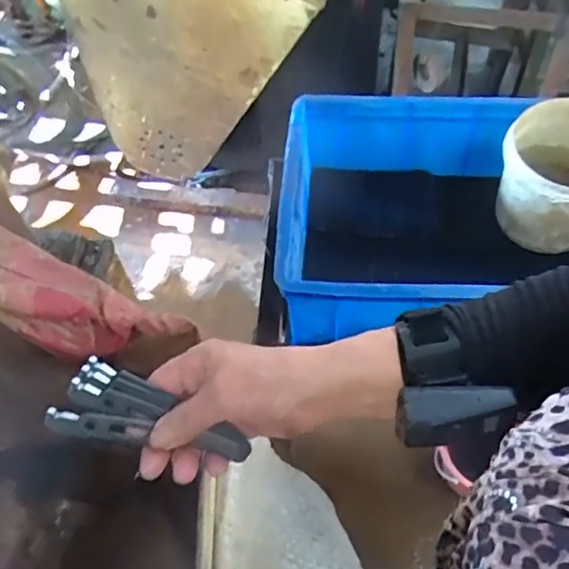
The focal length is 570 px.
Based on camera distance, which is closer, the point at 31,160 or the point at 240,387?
the point at 240,387

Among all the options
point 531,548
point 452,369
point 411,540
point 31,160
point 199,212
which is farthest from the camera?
point 31,160

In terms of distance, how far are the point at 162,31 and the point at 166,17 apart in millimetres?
37

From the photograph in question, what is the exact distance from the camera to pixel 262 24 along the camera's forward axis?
45.19 inches

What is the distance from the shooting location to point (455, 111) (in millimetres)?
786

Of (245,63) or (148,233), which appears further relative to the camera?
(148,233)

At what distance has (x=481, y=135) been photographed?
0.824 metres

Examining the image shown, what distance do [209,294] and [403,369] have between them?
121.3 cm

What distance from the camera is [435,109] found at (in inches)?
31.00

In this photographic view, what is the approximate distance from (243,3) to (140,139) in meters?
0.481

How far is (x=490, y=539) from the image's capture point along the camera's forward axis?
22.0cm

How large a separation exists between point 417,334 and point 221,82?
3.485 feet

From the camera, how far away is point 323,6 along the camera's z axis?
1.091 m

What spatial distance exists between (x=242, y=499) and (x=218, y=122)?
1020mm

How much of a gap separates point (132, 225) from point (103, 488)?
3.997 feet

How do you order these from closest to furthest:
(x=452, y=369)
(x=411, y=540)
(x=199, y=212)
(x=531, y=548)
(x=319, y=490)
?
1. (x=531, y=548)
2. (x=452, y=369)
3. (x=319, y=490)
4. (x=411, y=540)
5. (x=199, y=212)

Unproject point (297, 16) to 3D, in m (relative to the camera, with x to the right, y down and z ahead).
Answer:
(0.025, -0.514, 1.108)

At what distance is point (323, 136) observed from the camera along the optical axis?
857 millimetres

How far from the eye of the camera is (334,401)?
1.175 feet

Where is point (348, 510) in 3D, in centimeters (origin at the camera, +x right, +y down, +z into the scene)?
(13.4, 47.1, 118.9)

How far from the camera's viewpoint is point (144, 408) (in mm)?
385

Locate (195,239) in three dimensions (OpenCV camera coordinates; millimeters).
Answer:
(-253, -127, 1659)

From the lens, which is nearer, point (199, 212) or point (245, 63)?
point (245, 63)
